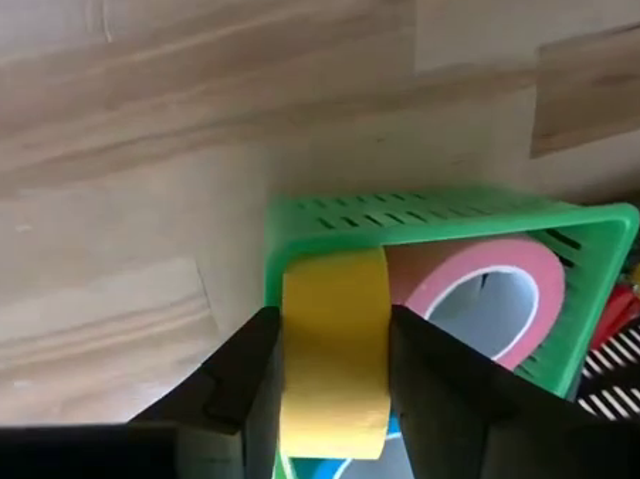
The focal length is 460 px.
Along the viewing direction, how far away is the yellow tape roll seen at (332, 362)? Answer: Around 96 mm
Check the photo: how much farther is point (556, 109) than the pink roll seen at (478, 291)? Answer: Around 25 mm
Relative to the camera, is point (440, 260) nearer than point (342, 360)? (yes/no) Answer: No
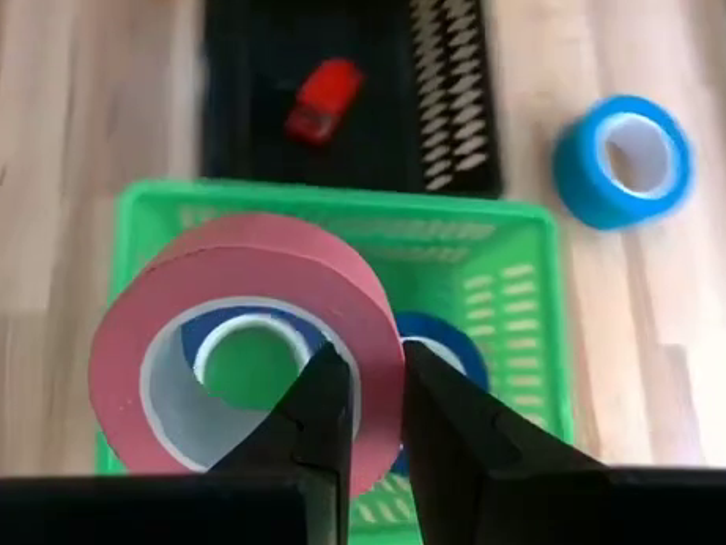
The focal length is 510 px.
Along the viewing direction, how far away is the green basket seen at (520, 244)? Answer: Around 198 mm
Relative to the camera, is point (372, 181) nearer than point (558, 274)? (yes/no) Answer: No
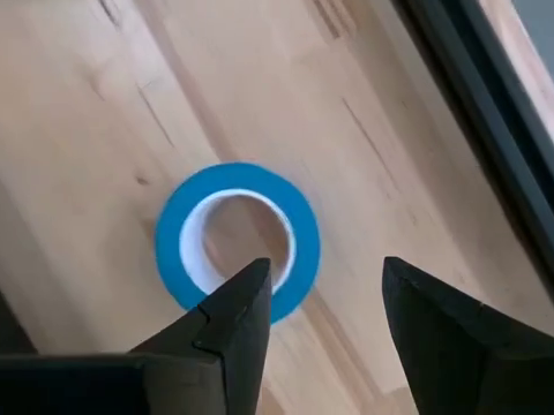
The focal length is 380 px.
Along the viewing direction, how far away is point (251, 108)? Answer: Around 156 mm
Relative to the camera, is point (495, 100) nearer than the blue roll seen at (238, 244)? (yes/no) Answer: Yes
